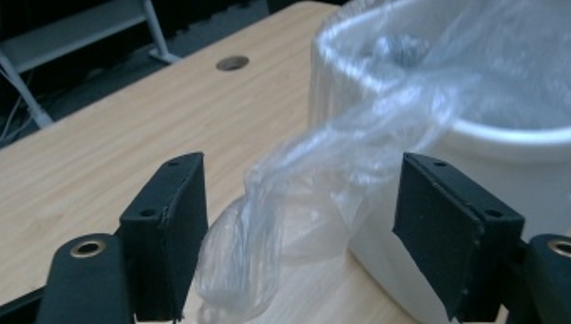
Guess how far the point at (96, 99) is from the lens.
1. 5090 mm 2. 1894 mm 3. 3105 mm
2
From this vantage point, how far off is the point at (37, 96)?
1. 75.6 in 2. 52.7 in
1
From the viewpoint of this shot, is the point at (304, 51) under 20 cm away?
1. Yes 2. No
2
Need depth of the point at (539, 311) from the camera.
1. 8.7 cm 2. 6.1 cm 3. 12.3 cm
2
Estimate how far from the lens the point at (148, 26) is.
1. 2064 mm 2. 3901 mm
1
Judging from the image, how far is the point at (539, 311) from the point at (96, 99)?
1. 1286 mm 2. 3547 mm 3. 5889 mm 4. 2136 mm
4
